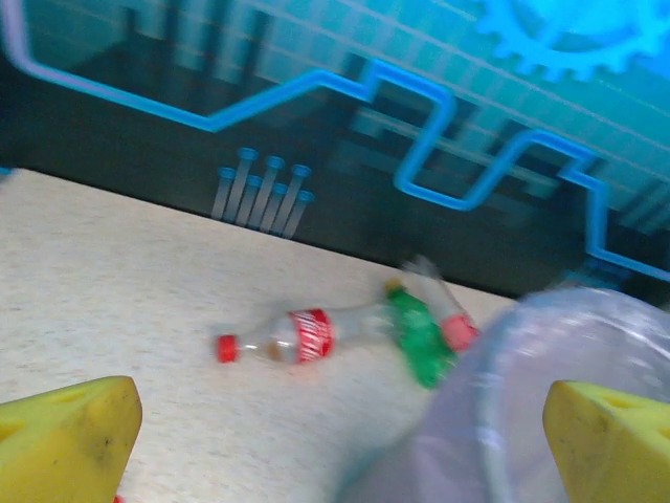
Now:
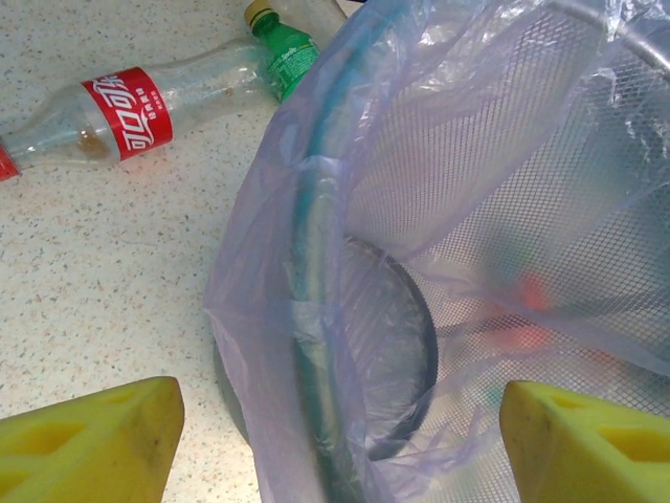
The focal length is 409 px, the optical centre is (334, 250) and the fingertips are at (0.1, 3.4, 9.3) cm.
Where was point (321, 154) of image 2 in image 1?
[486, 372]
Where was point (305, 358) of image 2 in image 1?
[487, 453]
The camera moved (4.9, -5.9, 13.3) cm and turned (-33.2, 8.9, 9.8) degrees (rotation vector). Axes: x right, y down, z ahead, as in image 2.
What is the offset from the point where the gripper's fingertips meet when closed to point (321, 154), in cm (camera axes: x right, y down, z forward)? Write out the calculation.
In image 1: (486, 372)
Lens distortion: small
With the camera's turn undone = (486, 372) rotated by (33.2, -8.9, -9.8) degrees = (415, 107)
Disparity in x = 415 - 321 = 94 px
Pixels from centre = 415 - 334 = 81 px
Depth = (focal length * move right - pixels from centre * move ahead) / disparity = (409 * 4.9 - 81 * 13.3) / 94 = (2004.1 - 1077.3) / 94 = 926.8 / 94 = 9.9 cm
Right of the camera = (x - centre x) * depth / focal length = (321 - 334) * 9.9 / 409 = -0.3 cm
Down from the camera = (y - centre y) * depth / focal length = (154 - 250) * 9.9 / 409 = -2.3 cm
Offset = (right, down, depth) - fingertips = (-0.3, -2.3, 9.9) - (0.1, 3.4, 9.3) = (-0.4, -5.7, 0.6) cm
Would the fingertips close on that exact spot? no
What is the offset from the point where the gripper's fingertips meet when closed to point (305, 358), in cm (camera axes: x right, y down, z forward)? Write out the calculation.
In image 1: (487, 453)
Lens distortion: small
With the camera's turn undone = (487, 453) rotated by (33.2, -8.9, -9.8) degrees = (416, 179)
Disparity in y = 179 - 358 = -179 px
Pixels from centre = 179 - 250 = -71 px
Depth = (focal length * move down - pixels from centre * move ahead) / disparity = (409 * (-5.9) - (-71) * 13.3) / (-179) = (-2413.1 - (-944.3)) / (-179) = -1468.8 / (-179) = 8.2 cm
Right of the camera = (x - centre x) * depth / focal length = (305 - 334) * 8.2 / 409 = -0.6 cm
Down from the camera = (y - centre y) * depth / focal length = (358 - 250) * 8.2 / 409 = 2.2 cm
Offset = (right, down, depth) - fingertips = (-0.6, 2.2, 8.2) - (0.1, 3.4, 9.3) = (-0.7, -1.2, -1.1) cm
Would the fingertips close on that exact spot? maybe
